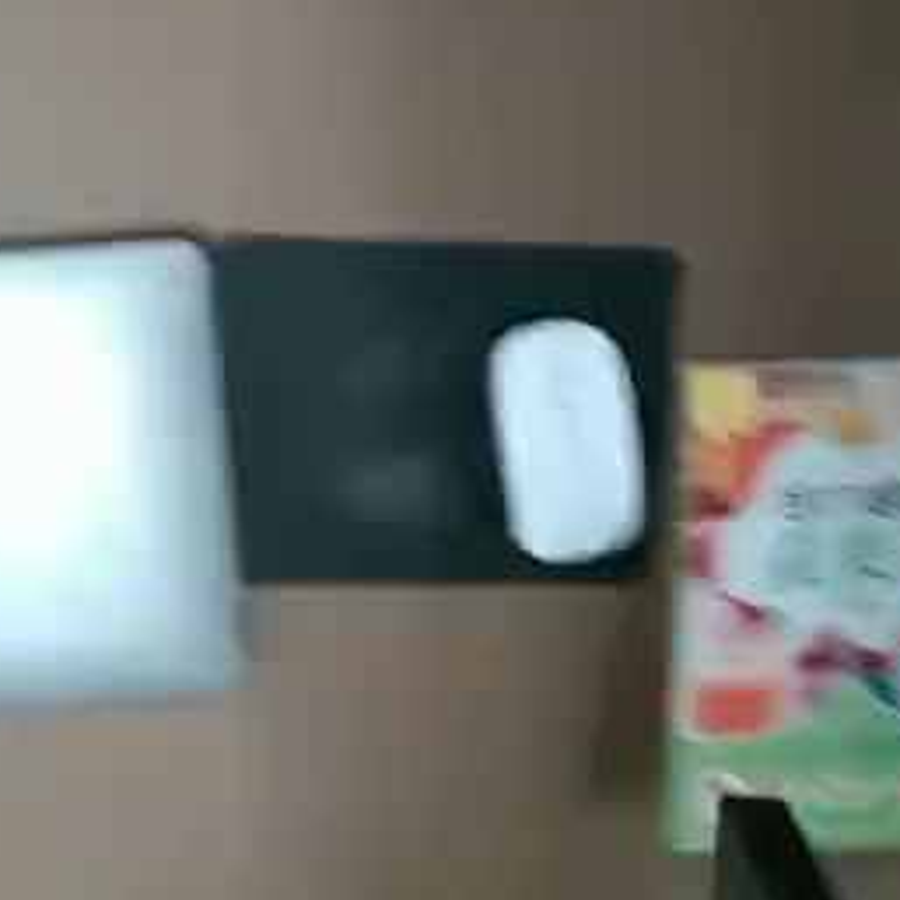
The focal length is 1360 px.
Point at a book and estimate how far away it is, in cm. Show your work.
Pixel: (863, 495)
Opposite edges: (851, 846), (872, 363)
Apparent size = sqrt((872 - 851)**2 + (846 - 363)**2) = 483 px
Real size ~ 24.0 cm
Distance from the camera = focal length * real size / apparent size = 1360 * 24.0 / 483 = 67.6 cm
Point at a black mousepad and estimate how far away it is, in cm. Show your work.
Pixel: (358, 344)
Opposite edges: (232, 411), (670, 411)
Apparent size = 670 - 232 = 438 px
Real size ~ 20.0 cm
Distance from the camera = focal length * real size / apparent size = 1360 * 20.0 / 438 = 62.1 cm
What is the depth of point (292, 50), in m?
0.566
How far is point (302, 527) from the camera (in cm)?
62.3
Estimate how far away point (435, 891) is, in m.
0.691
